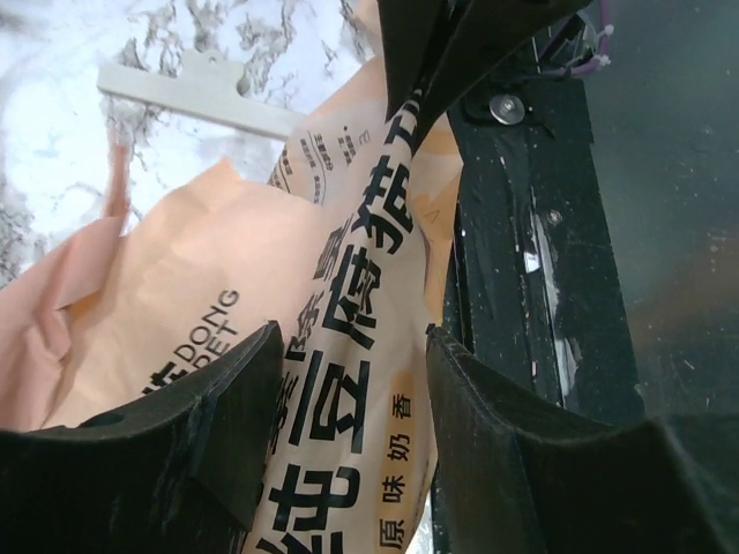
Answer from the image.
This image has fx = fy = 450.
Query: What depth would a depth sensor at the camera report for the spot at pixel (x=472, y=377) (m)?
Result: 0.099
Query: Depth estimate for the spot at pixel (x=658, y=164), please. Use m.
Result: 0.386
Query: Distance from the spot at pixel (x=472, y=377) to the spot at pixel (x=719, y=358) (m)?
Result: 0.343
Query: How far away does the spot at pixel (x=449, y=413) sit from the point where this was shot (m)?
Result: 0.104
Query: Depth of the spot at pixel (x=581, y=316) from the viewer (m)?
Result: 0.329
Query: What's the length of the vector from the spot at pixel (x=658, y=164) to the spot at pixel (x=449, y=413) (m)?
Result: 0.386
